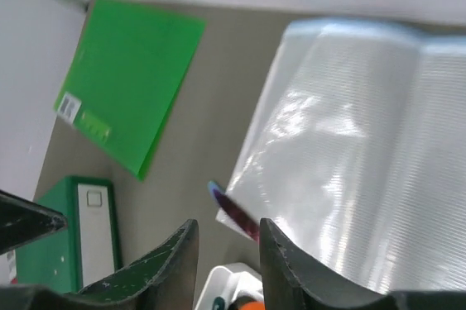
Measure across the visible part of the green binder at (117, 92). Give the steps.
Physical size ≈ 23.2 cm
Edges: (97, 143), (151, 8)
Apparent size = √((151 − 97)² + (143 − 8)²) = 145 px
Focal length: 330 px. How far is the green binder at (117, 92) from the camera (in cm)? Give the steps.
Depth = focal length × physical size ÷ apparent size = 330 × 23.2 ÷ 145 = 52.8 cm
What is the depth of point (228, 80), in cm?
40.2
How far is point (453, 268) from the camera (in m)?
0.252
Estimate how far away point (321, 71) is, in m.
0.327
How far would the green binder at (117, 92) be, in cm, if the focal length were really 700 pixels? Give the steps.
Depth = focal length × physical size ÷ apparent size = 700 × 23.2 ÷ 145 = 112.0 cm
